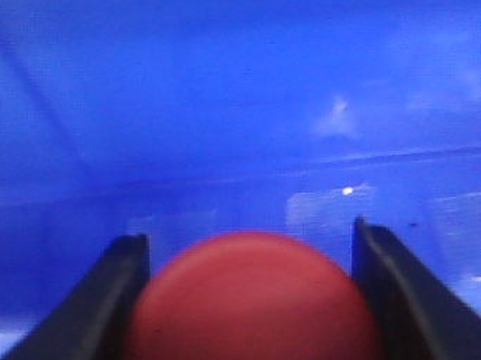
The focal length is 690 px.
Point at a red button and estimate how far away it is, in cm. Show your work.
Pixel: (252, 350)
Edge pixels: (127, 341), (379, 341)
Size in the image = 379 - 127 = 252 px
Physical size ≈ 3.5 cm
Distance from the camera = focal length · physical size / size in the image = 690 · 3.5 / 252 = 9.6 cm
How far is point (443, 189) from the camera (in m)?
0.233
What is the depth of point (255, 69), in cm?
16.9
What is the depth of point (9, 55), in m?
0.155
